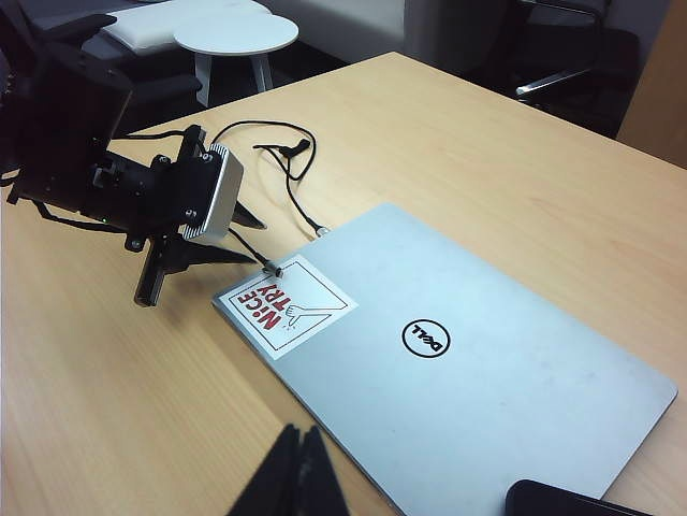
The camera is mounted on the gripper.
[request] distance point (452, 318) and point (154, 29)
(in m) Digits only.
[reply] 2.124
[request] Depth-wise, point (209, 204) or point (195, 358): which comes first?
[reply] point (209, 204)
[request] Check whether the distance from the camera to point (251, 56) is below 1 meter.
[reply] Nope.
